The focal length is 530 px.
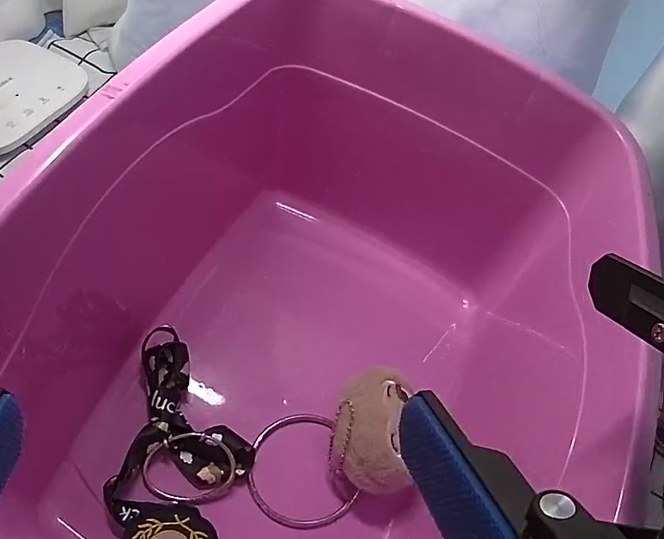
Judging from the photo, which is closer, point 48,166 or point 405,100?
point 48,166

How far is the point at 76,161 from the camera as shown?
0.179 m

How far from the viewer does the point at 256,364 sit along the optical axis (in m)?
0.340

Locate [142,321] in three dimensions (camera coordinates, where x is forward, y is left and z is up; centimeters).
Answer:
(31.0, 11.5, -3.3)

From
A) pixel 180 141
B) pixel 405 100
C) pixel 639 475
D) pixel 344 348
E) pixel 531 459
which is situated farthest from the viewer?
pixel 344 348

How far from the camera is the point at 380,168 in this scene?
366 millimetres

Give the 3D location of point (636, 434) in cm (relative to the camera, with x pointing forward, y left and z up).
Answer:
(16.7, -11.6, -6.0)

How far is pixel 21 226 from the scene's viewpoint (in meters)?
0.162

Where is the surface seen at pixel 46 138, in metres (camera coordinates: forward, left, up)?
(0.173, 0.105, 0.049)

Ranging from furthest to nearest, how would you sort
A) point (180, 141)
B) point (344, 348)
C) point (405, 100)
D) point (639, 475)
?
1. point (344, 348)
2. point (405, 100)
3. point (180, 141)
4. point (639, 475)

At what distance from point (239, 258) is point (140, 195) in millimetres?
143

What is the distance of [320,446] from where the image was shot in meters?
0.322

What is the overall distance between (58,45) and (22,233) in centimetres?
40.8

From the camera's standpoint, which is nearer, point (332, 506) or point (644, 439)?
point (644, 439)

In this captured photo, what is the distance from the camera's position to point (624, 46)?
27.0 cm

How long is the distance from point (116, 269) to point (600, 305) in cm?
21.6

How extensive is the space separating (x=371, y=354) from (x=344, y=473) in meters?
0.087

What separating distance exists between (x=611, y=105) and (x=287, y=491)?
0.324m

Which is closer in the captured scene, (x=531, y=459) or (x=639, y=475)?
(x=639, y=475)

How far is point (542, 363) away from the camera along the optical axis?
27.2 centimetres

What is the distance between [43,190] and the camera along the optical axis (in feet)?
0.548

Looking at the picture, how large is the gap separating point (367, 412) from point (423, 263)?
0.149 m

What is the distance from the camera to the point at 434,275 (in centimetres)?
41.0
